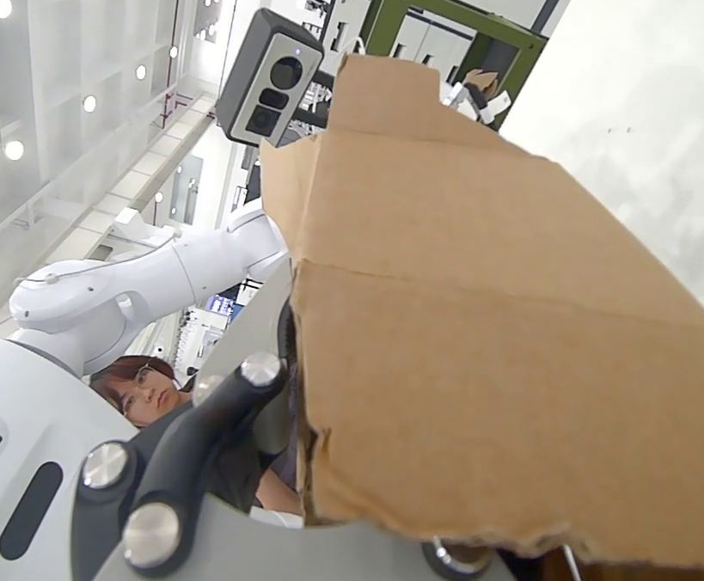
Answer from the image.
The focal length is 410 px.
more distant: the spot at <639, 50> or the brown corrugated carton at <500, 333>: spot at <639, 50>
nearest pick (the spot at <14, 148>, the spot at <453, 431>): spot at <453, 431>
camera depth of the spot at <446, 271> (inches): 3.0
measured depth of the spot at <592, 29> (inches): 16.2
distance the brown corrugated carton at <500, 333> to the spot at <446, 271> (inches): 0.6
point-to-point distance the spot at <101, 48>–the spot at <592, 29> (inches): 280.5
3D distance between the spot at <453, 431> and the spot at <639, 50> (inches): 17.6
